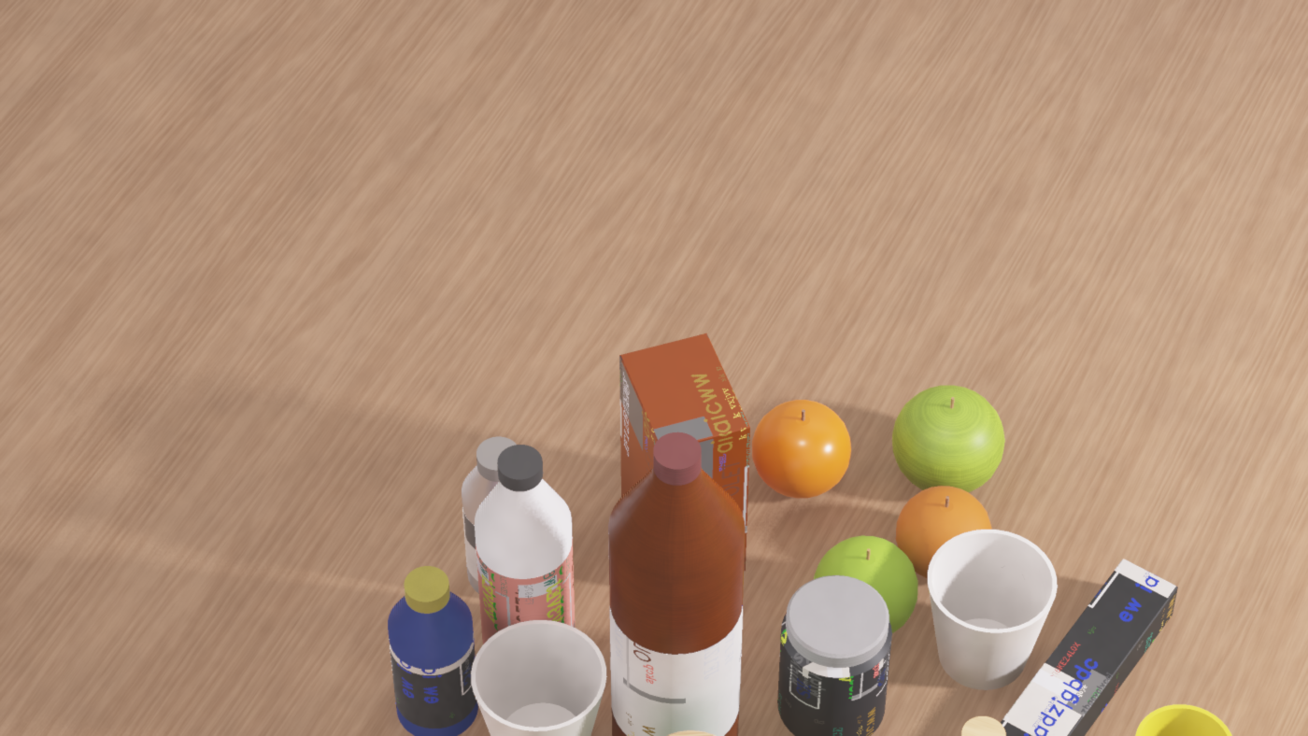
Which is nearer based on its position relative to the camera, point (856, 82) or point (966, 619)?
point (966, 619)

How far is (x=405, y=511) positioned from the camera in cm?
236.0

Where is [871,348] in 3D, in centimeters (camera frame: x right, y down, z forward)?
(16.7, -1.5, 246.4)

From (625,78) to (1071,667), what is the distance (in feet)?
2.286

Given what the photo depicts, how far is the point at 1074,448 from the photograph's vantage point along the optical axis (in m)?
2.399

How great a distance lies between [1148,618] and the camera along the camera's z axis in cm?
225.3

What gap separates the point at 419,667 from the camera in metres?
2.163

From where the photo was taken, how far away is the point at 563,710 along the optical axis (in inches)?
88.18

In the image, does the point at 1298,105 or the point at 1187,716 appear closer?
the point at 1187,716

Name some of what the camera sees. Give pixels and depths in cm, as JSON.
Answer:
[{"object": "bottle", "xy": [432, 657], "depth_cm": 215.2}]

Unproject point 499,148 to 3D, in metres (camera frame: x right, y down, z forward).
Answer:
(-0.126, -0.179, 2.605)

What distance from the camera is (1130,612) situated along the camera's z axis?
2.256 m

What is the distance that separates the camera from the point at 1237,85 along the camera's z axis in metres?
2.652

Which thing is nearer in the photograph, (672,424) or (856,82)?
(672,424)

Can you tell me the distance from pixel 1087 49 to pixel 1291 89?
172 millimetres

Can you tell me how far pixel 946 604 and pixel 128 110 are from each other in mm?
830

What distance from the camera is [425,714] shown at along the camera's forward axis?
2.204 metres

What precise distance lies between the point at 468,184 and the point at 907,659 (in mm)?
572
